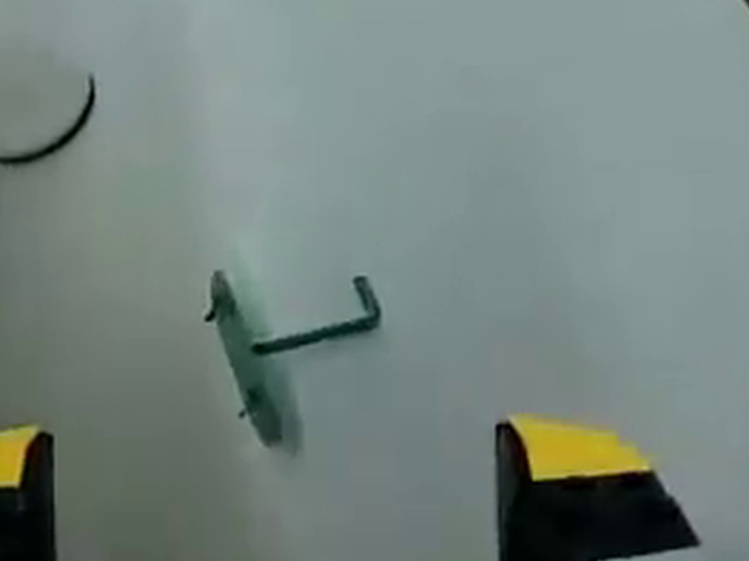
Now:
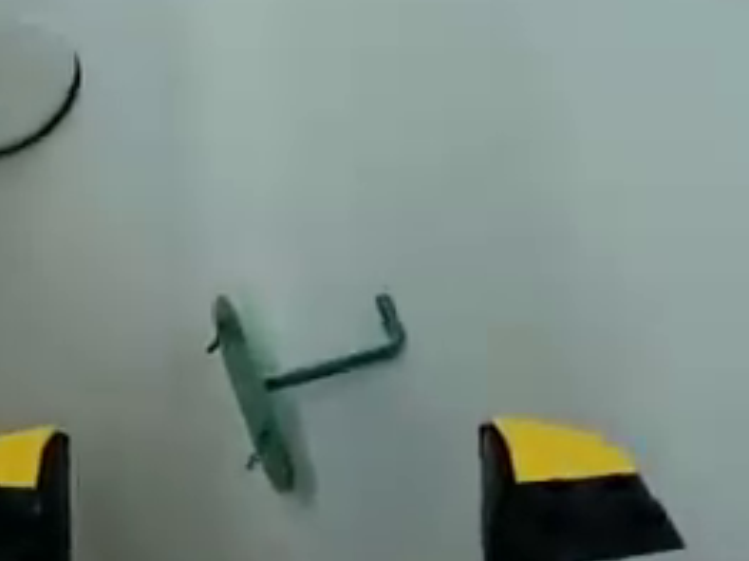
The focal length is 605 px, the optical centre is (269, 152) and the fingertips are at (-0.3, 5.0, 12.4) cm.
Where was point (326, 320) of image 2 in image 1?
[311, 294]
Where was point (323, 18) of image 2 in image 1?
[314, 35]
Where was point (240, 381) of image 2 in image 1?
[233, 346]
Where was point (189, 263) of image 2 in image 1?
[192, 247]
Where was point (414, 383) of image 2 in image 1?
[391, 350]
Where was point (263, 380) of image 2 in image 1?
[252, 345]
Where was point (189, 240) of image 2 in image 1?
[192, 228]
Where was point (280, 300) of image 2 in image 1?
[271, 276]
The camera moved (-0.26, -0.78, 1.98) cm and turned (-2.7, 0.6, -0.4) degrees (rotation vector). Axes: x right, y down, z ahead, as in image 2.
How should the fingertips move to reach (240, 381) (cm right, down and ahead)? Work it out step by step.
Same point in image 1: (233, 346)
Lens distortion: small
Corrected for the turn = (233, 346) rotated by (2.7, -0.6, 0.4) degrees = (226, 315)
Disparity in y = 315 - 381 = -66 px
Pixels from centre = 315 - 152 = 163 px
Depth = (focal length × move down - pixels from centre × move ahead) / disparity = (605 × (-0.78) - 163 × 1.98) / (-66) = (-471.9 - 322.74) / (-66) = -794.64 / (-66) = 12.0 cm
Right of the camera ≈ -0.6 cm
Down from the camera ≈ 4.8 cm
Offset = (right, down, depth) - fingertips = (-0.6, 4.8, 12.0) - (-0.3, 5.0, 12.4) = (-0.3, -0.2, -0.4) cm
Between the fingers? yes
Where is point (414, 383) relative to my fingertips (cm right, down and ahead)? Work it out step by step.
Same point in image 1: (391, 350)
Lens distortion: significant, but it mostly cancels in the depth
Corrected for the turn = (391, 350) rotated by (2.7, -0.6, 0.4) degrees = (381, 319)
Disparity in y = 319 - 383 = -64 px
Pixels from centre = 319 - 152 = 167 px
Depth = (focal length × move down - pixels from centre × move ahead) / disparity = (605 × (-0.78) - 167 × 1.98) / (-64) = (-471.9 - 330.66) / (-64) = -802.56 / (-64) = 12.5 cm
Right of the camera ≈ 3.2 cm
Down from the camera ≈ 5.1 cm
Offset = (right, down, depth) - fingertips = (3.2, 5.1, 12.5) - (-0.3, 5.0, 12.4) = (3.5, 0.1, 0.1) cm
Between the fingers? maybe
